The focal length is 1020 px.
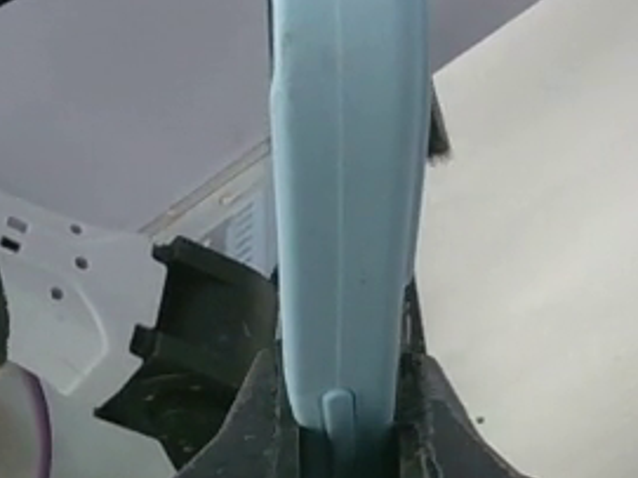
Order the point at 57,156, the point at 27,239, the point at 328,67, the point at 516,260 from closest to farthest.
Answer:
the point at 328,67 < the point at 27,239 < the point at 516,260 < the point at 57,156

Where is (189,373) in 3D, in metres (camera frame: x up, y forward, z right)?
(-0.056, 0.424, -0.053)

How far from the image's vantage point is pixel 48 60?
72.2 centimetres

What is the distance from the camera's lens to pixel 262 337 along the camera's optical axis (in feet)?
1.50

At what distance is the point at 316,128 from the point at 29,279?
34.2cm

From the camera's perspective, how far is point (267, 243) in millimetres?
687

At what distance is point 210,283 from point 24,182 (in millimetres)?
391

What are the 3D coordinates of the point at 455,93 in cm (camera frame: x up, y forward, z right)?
(9.3, 64.9, 8.8)

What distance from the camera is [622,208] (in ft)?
1.63

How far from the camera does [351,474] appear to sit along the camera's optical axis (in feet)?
0.37

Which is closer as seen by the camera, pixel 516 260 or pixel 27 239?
pixel 27 239

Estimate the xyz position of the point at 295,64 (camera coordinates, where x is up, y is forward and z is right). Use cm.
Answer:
(1.5, 9.0, -0.2)

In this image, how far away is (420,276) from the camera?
0.57 meters

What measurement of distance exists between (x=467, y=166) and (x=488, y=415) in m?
0.17

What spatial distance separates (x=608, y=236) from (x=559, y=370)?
0.241 ft

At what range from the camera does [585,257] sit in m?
0.50

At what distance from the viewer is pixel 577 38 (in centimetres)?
59.4

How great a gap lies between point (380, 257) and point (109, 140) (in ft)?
2.30

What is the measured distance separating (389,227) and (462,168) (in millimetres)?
512

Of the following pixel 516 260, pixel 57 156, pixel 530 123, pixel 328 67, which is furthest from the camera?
pixel 57 156

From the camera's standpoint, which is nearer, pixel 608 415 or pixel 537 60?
pixel 608 415

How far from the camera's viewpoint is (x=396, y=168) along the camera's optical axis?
93mm
